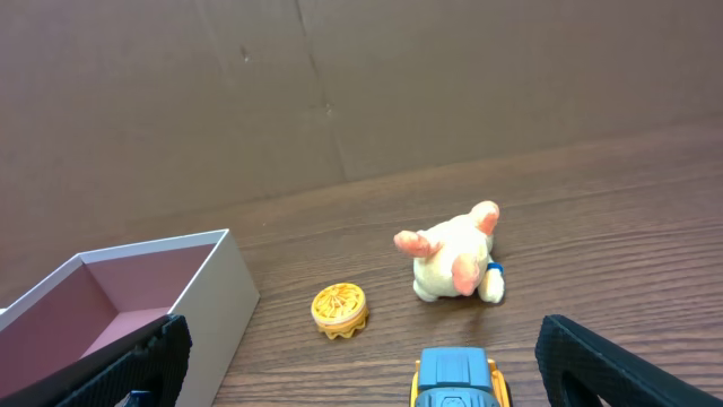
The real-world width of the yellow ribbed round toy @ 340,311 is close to 2 inches.
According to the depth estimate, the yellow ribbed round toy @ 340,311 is 13 inches from the camera.
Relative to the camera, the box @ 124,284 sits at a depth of 17 inches.
